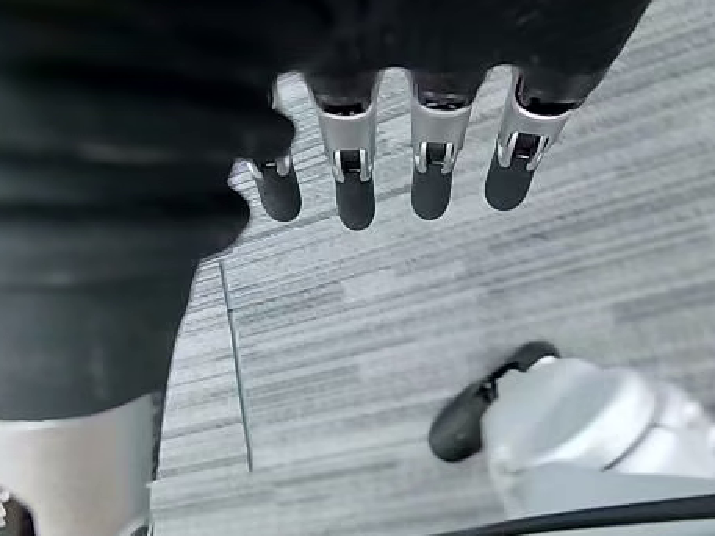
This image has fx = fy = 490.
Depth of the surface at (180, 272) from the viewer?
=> Around 5.9 cm.
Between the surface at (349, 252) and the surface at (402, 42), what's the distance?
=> Roughly 61.2 cm in a straight line.
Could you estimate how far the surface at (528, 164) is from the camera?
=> Around 16.2 cm.
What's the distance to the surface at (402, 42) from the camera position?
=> About 7.8 cm.
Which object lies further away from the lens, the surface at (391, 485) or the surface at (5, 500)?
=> The surface at (391, 485), by depth.
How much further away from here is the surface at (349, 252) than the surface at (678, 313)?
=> The surface at (349, 252) is 11.5 cm farther back.
